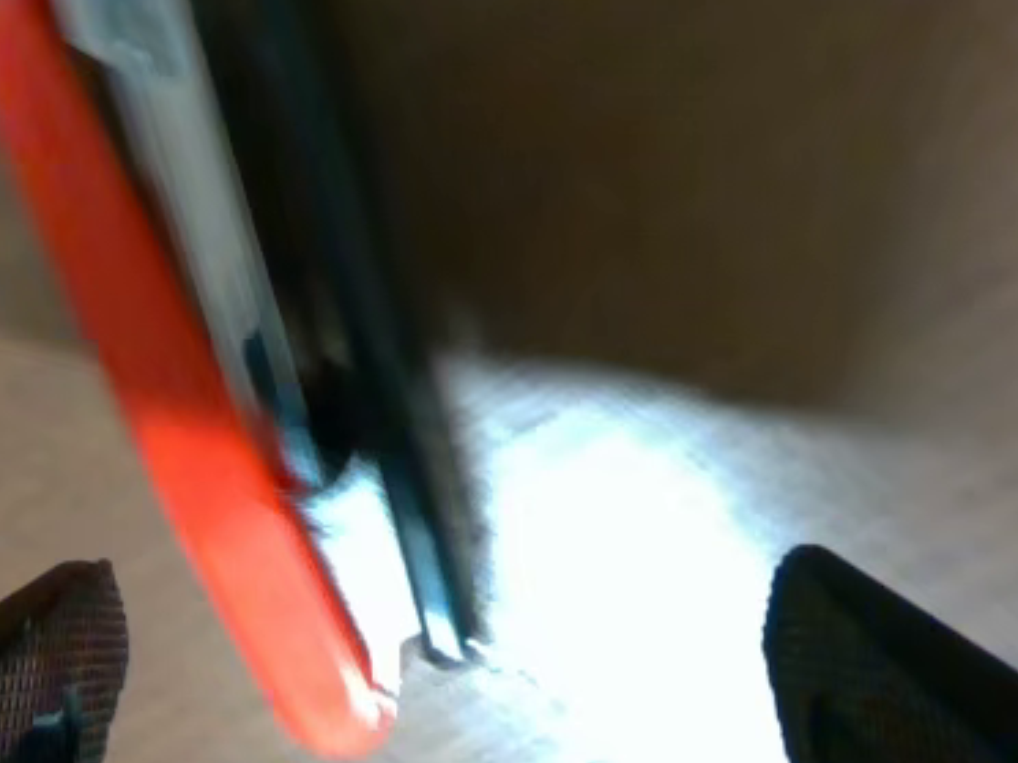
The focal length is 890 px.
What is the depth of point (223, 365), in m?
0.106
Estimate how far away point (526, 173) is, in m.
0.115
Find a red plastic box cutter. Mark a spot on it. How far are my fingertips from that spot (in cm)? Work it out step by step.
Where the fingertips would meet: pixel (438, 628), depth ≈ 9.5 cm
Red plastic box cutter: pixel (244, 324), depth ≈ 10.7 cm
Forward = object depth − fingertip depth = 10.7 − 9.5 = 1.2 cm
Right of the fingertips ≈ -2.3 cm
Down from the fingertips ≈ -3.2 cm
Distance = √(forward² + right² + down²) = √(1.2² + (-2.3)² + (-3.2)²) = 4.1 cm
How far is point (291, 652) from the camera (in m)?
0.112
